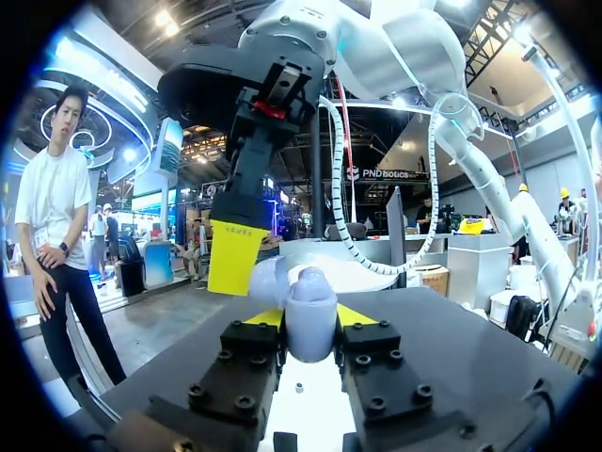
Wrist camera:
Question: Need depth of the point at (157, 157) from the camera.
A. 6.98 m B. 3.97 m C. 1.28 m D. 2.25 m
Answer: D

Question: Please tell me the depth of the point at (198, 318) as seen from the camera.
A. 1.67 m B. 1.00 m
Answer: A

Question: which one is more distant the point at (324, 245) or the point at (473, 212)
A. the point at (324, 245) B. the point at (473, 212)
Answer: B

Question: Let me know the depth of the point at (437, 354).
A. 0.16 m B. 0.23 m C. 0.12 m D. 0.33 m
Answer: B

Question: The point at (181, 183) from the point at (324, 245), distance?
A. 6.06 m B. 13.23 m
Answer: A

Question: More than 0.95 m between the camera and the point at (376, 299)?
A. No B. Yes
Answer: A

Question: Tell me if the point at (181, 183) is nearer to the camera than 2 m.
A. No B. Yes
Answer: A

